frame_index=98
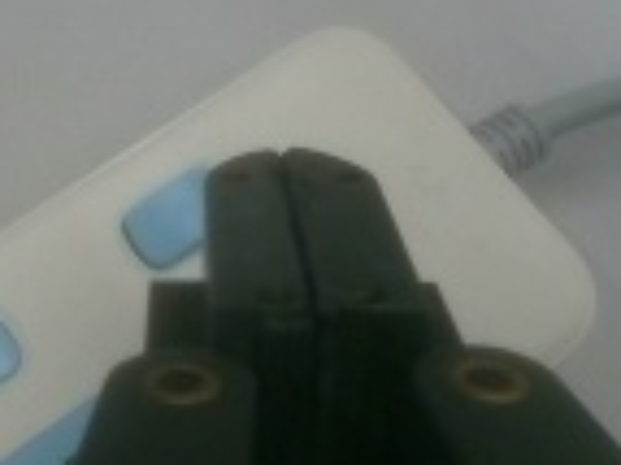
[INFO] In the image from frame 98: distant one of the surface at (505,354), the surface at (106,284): surface at (106,284)
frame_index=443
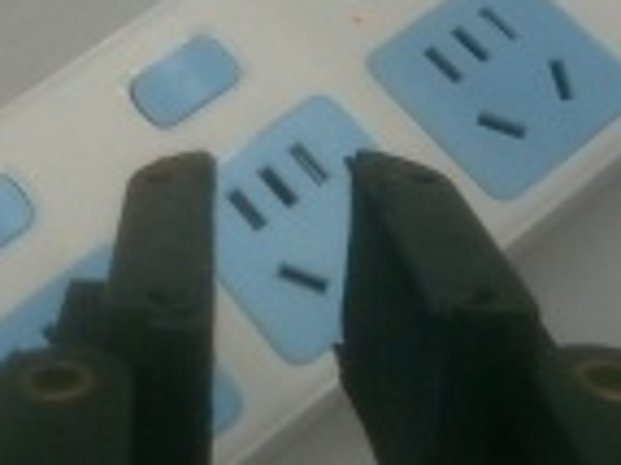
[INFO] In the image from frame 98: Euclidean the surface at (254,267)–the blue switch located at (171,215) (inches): 3
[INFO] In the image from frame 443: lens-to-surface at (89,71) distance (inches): 6
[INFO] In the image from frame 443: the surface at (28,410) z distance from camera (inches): 3
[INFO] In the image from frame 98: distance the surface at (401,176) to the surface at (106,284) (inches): 2
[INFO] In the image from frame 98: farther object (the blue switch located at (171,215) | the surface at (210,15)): surface at (210,15)
